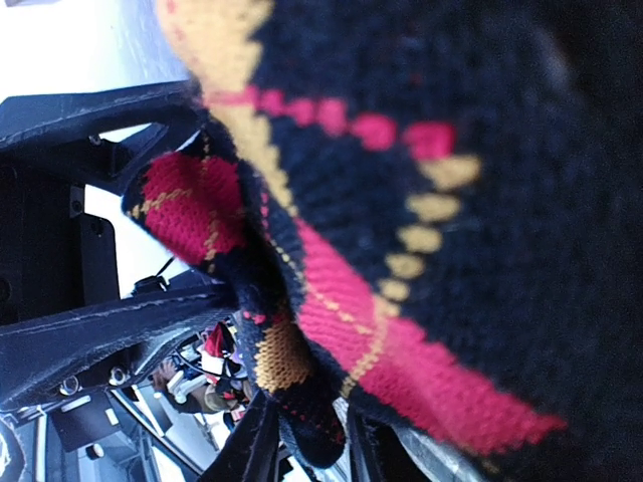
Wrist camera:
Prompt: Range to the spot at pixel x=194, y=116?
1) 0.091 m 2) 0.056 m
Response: 1

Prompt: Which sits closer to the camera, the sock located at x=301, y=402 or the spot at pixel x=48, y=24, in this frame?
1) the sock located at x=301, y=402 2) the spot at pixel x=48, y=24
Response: 1

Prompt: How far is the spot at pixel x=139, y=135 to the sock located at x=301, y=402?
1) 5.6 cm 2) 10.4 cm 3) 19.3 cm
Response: 2

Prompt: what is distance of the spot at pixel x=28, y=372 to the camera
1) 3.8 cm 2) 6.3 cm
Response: 2

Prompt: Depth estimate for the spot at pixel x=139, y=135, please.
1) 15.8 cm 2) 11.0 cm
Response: 2

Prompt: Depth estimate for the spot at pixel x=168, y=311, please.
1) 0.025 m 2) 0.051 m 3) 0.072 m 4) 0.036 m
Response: 3

